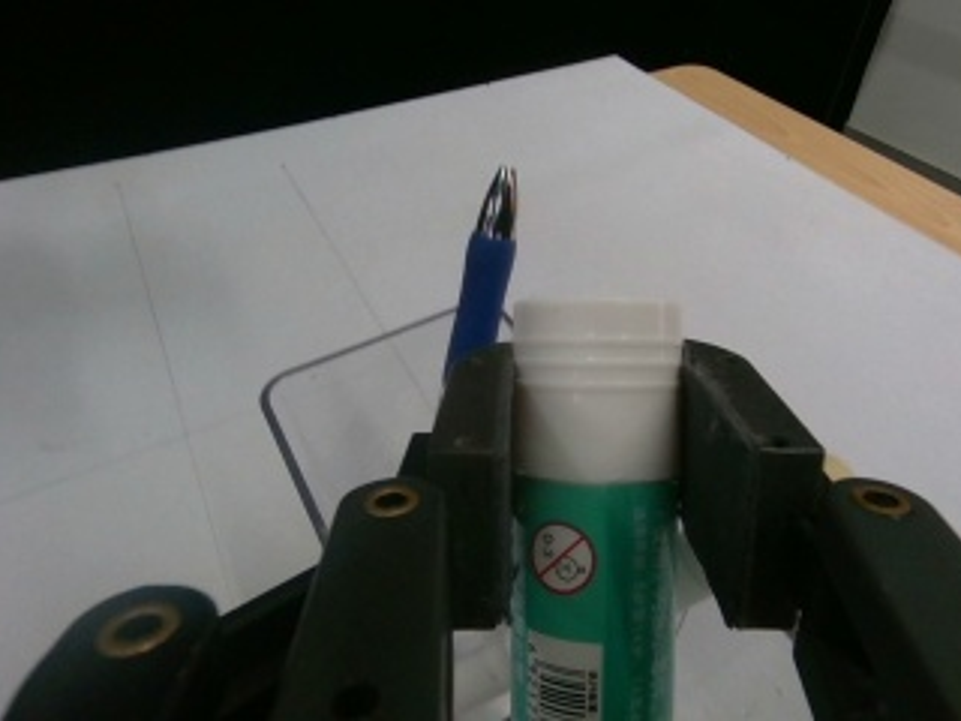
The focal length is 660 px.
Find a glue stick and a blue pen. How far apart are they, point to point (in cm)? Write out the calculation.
Glue stick: at (596, 349), depth ~ 9.1 cm
Blue pen: at (491, 247), depth ~ 15.4 cm
Difference across the image ~ 3.1 cm
Depth difference = 15.4 - 9.1 = 6.3 cm
Distance = sqrt(difference across the image**2 + depth difference**2) = sqrt(3.1**2 + 6.3**2) = 7.0 cm
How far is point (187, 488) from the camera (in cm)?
24.5
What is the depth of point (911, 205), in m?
0.431
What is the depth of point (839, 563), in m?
0.063
